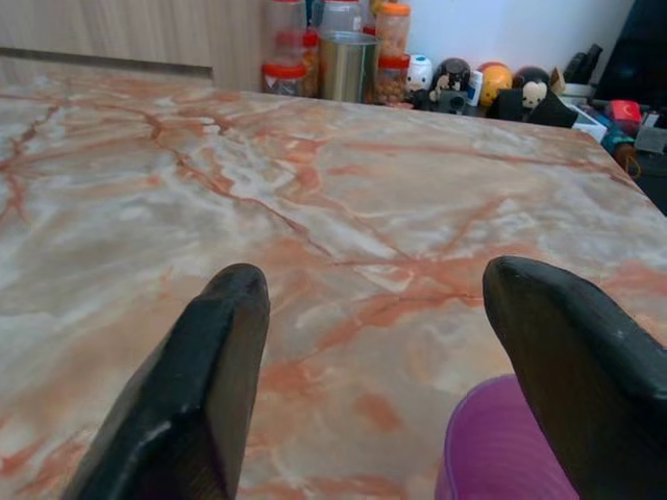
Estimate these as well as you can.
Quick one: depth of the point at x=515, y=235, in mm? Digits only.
379
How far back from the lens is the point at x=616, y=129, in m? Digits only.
0.948
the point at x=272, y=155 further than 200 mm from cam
yes
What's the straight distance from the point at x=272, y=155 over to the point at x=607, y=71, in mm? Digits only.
1035
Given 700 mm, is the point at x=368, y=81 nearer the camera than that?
no
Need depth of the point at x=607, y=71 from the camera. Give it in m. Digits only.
1.085
